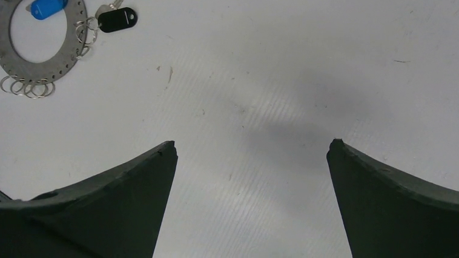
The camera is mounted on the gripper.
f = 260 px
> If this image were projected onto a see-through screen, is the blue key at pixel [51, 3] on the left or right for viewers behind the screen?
Right.
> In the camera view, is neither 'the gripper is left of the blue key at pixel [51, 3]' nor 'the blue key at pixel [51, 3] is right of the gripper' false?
No.
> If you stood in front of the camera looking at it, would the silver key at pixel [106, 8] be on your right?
Yes.
